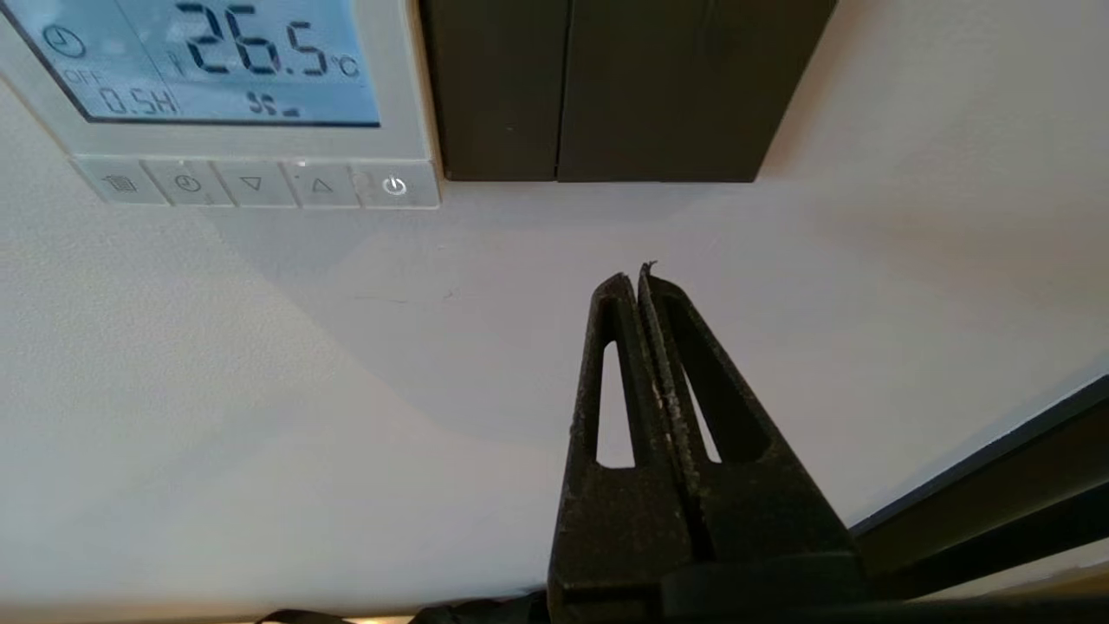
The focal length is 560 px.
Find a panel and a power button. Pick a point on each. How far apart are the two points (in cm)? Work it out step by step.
Panel: at (407, 87), depth ≈ 11.7 cm
Power button: at (394, 185), depth ≈ 13.7 cm
Offset in the image plane ≈ 1.8 cm
Depth offset = 13.7 − 11.7 = 2.0 cm
Total distance = √(offset in the image plane² + depth offset²) = √(1.8² + 2.0²) = 2.7 cm
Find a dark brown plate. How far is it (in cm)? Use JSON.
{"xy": [607, 87], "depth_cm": 12.5}
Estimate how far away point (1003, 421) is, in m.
0.309
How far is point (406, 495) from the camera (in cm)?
34.8
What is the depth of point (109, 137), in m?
0.124
